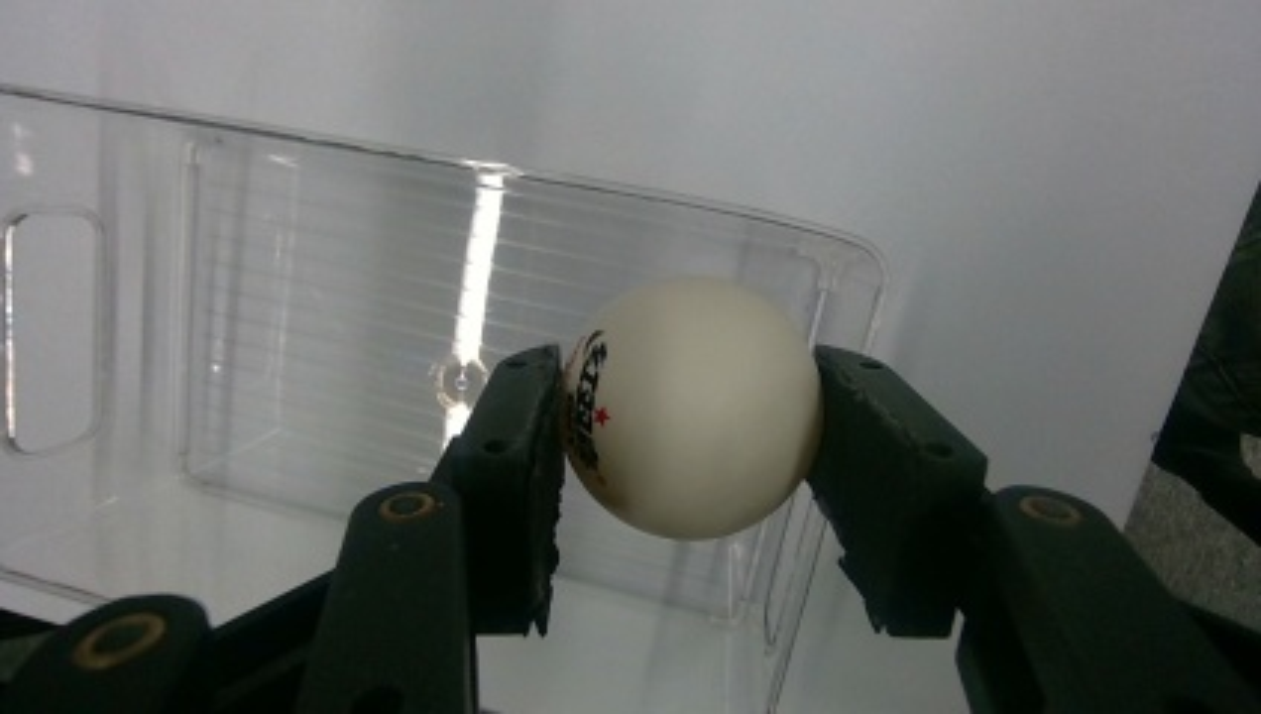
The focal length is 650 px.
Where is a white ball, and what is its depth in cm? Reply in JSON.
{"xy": [694, 406], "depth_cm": 7.6}
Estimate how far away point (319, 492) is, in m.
0.276
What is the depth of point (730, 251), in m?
0.230
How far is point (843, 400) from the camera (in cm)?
8.1
